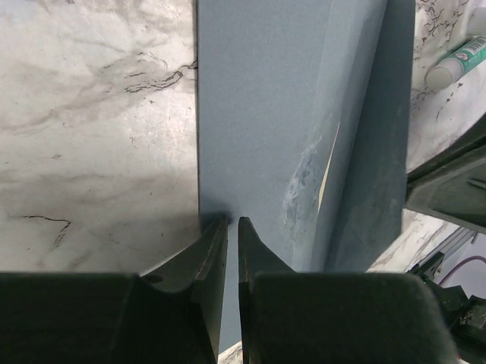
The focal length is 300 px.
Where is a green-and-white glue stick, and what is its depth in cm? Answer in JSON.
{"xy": [459, 62], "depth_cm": 21.6}
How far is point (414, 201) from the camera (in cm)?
15.3
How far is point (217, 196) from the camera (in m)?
0.143
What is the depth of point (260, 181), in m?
0.158
